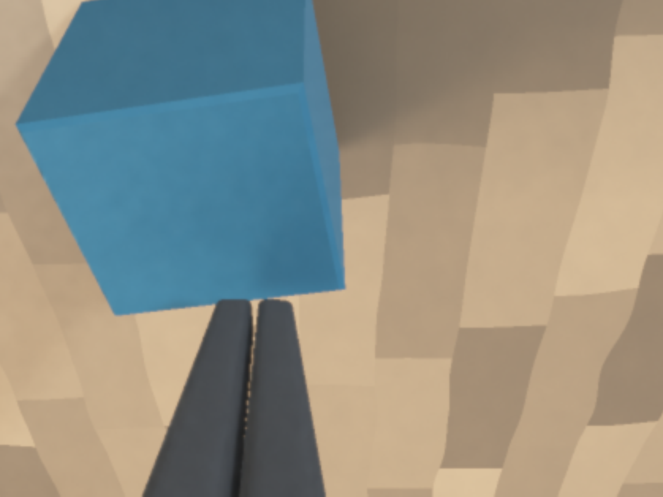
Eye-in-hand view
jaw tips to the cube forward along the gripper's pointing direction	0.008m
the cube side-to-side offset from the jaws	left: 0.008m
depth at the point at <659, 171>	0.159m
end effector lateral offset to the point at <659, 171>	right: 0.083m
the point at <43, 459> horizontal side vs hand	left
